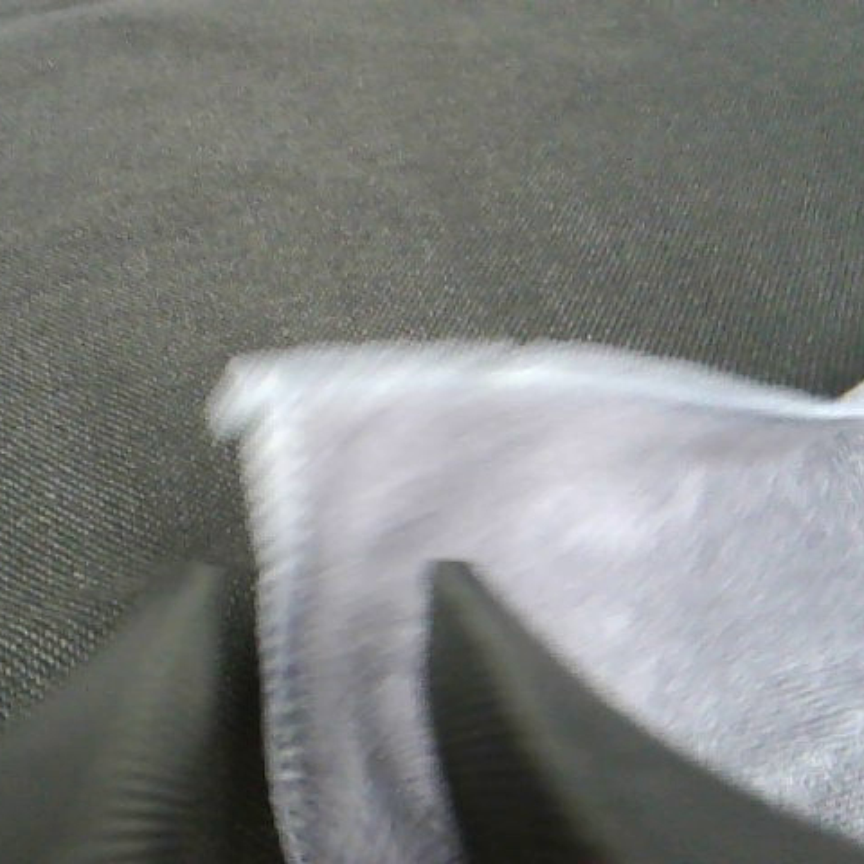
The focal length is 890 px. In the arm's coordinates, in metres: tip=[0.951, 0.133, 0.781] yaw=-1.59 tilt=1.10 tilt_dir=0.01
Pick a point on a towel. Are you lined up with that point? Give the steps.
Towel: pixel (681, 522)
Going straight down, the gripper lands at: (323, 760)
Offset right in the picture: about 0.074 m
Offset up in the picture: about 0.046 m
Picture right, in the arm's axes = (cos(yaw), sin(yaw)) = (cos(-1.59), sin(-1.59)) = (-0.019, -1.000)
Picture up, in the arm's axes = (-sin(yaw), cos(yaw)) = (1.000, -0.019)
Move = offset right * picture right + offset up * picture up = 0.074 * (-0.019, -1.000) + 0.046 * (1.000, -0.019) = (0.045, -0.075) m
Goal = tip + move = (0.951, 0.133) + (0.045, -0.075) = (0.996, 0.058) m
Length of the move = sqrt(0.045^2 + (-0.075)^2) = 0.087 m
Lined up (within 0.02 m)? 0.087 >= 0.02, so no
